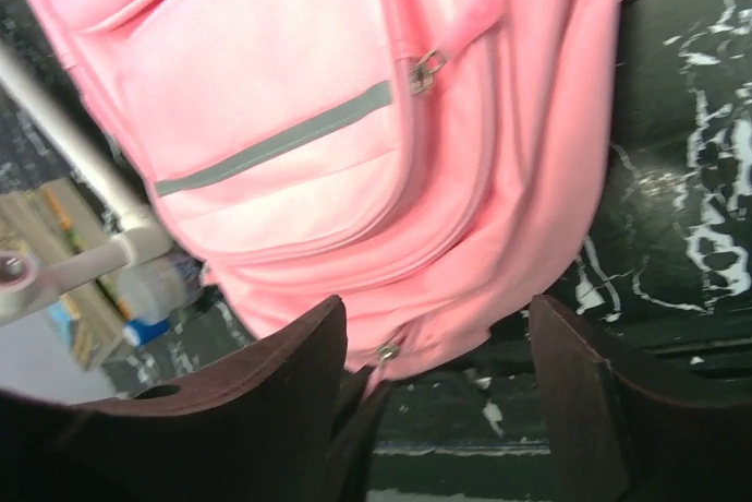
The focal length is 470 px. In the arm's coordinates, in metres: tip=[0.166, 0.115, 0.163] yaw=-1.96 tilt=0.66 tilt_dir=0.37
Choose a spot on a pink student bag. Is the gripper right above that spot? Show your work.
Pink student bag: at (356, 120)
Spot straight below the gripper: (516, 231)
Gap right in the image ≈ -0.073 m
Gap up in the image ≈ 0.044 m
Image right, in the arm's axes = (cos(yaw), sin(yaw)) = (cos(-1.96), sin(-1.96)) = (-0.379, -0.925)
Image up, in the arm's axes = (-sin(yaw), cos(yaw)) = (0.925, -0.379)
Move = gap right · image right + gap up · image up = -0.073 · (-0.379, -0.925) + 0.044 · (0.925, -0.379) = (0.068, 0.051) m
New position = tip + move = (0.166, 0.115) + (0.068, 0.051) = (0.234, 0.166) m
Distance to move = √(0.068² + 0.051²) = 0.085 m
Lined up (within 0.02 m)? 0.085 ≥ 0.02, so no
